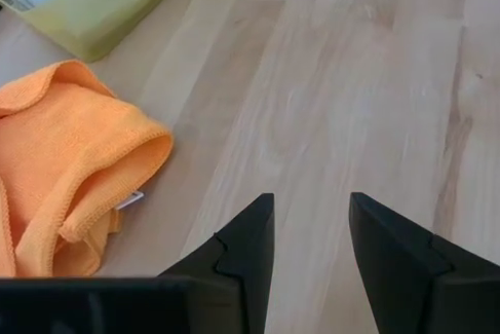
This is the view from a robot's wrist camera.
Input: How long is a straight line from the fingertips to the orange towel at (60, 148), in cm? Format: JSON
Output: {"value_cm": 19.8}
